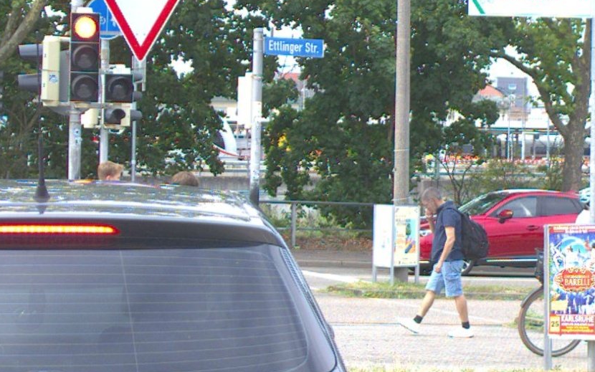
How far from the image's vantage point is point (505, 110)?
157ft

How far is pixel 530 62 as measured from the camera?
4909cm

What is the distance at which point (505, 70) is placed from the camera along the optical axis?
47957 millimetres

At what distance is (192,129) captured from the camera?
1999 inches

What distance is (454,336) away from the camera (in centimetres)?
2694

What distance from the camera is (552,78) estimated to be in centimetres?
4861

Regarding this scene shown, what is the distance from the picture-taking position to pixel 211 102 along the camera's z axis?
47964 millimetres

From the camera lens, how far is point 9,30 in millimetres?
42896
